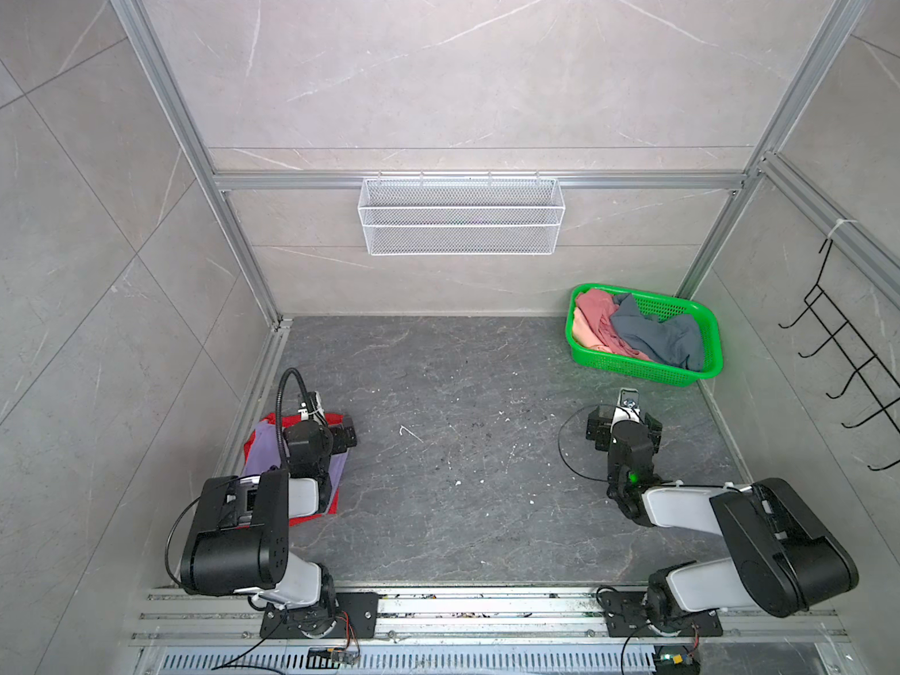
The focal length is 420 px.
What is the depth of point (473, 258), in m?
1.11
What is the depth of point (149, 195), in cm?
77.8
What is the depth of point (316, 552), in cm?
82.4
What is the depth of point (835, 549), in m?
0.45
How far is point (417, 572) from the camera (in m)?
0.80
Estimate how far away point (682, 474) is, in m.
0.92
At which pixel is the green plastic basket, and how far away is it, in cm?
(651, 305), 115.9 cm
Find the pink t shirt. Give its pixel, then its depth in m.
(593, 326), 1.059 m
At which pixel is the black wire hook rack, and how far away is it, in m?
(828, 313), 0.763 m
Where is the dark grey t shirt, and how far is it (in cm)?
(676, 341), 108.0 cm
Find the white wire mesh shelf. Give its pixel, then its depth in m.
(389, 221), 0.895 m
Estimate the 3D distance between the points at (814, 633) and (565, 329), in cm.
73.6
